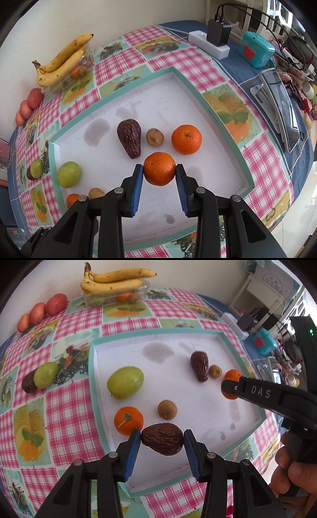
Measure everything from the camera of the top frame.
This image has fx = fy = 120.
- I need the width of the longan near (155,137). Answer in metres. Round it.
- 0.02 m.
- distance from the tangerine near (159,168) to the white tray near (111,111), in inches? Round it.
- 6 in.
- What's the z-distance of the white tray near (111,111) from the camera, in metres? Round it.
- 0.20 m.
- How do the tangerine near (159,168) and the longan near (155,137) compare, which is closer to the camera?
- The tangerine.
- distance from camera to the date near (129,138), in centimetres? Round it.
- 15 cm.
